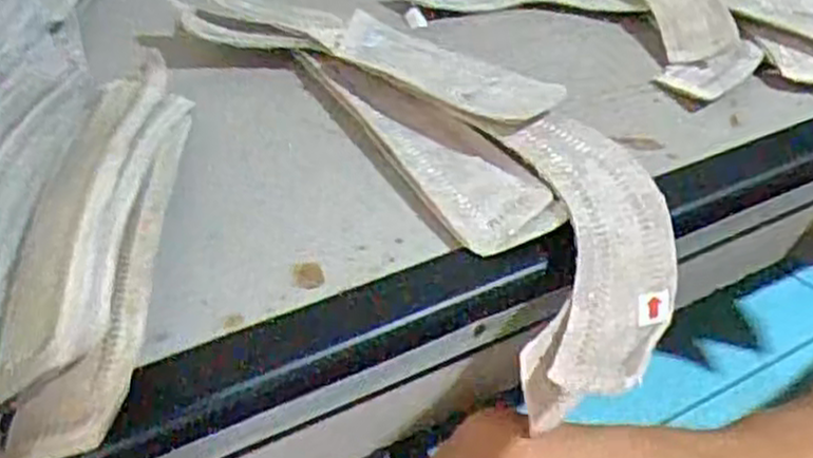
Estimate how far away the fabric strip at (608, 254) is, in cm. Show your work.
Endpoints: (532, 122), (556, 426)
Real size: about 7.9 cm
Apparent size = sqrt((556 - 532)^2 + (426 - 122)^2) = 305 px
Focal length: about 850 px
Depth = focal length * real size / apparent size = 850 * 7.9 / 305 = 22.0 cm
